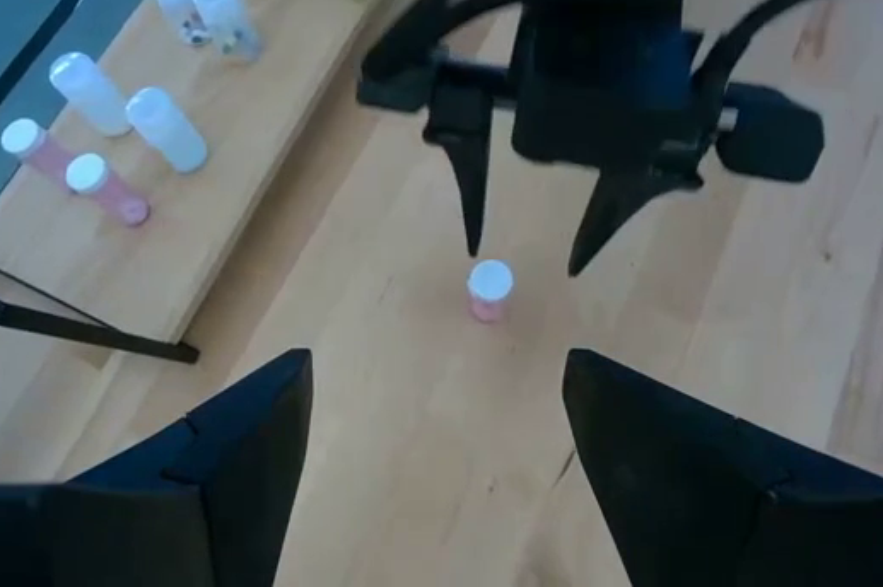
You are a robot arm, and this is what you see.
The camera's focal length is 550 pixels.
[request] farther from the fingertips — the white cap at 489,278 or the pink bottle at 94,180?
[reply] the pink bottle
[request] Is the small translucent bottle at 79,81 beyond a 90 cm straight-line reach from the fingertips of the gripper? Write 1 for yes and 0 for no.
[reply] 0
